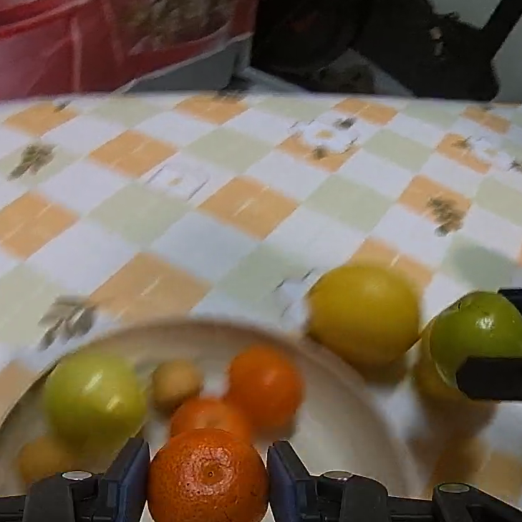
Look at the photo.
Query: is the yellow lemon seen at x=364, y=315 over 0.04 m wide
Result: yep
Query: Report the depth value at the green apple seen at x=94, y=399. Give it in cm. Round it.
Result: 23 cm
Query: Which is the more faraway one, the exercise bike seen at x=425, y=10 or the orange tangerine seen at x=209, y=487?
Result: the exercise bike
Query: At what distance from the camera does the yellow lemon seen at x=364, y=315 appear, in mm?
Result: 271 mm
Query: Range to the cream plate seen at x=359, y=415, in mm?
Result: 259 mm
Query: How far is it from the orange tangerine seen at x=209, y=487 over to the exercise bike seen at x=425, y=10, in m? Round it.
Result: 1.20 m
